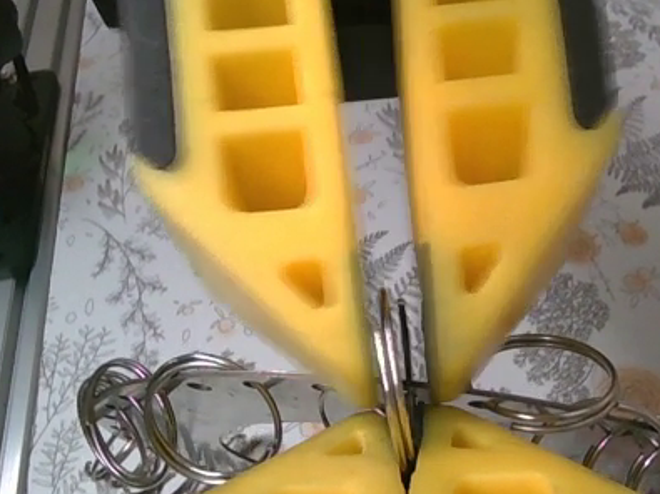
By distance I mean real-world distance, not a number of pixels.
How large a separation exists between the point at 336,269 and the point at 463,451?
1.02 inches

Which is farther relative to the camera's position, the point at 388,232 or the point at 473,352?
the point at 388,232

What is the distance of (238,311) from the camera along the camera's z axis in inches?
3.47

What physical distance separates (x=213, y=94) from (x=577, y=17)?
48 mm

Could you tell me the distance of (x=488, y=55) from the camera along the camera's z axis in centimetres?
8.5

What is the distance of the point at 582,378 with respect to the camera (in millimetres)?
346

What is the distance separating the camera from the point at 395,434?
80 millimetres

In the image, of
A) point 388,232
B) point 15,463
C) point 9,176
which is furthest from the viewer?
point 9,176

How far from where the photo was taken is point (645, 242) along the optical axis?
397mm

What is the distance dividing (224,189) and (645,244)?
1.245 feet

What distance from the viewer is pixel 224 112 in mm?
88

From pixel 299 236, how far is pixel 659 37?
561 millimetres

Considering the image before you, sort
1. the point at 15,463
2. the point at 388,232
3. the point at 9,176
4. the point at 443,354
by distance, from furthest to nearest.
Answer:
the point at 9,176, the point at 388,232, the point at 15,463, the point at 443,354

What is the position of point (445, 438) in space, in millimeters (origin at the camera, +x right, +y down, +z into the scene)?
(14, 24, 82)

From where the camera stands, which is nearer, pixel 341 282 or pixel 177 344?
pixel 341 282

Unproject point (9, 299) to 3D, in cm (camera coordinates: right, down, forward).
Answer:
(-18.9, 3.0, 40.9)

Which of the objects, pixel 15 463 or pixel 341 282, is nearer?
pixel 341 282

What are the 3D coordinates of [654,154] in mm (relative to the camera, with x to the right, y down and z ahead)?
(232, -66, 442)

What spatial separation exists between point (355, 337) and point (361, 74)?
7.7cm

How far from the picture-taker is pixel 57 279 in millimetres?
415

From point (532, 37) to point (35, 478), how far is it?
0.34 meters

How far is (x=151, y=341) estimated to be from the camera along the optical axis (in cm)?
38.3

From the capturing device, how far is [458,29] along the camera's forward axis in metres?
0.08
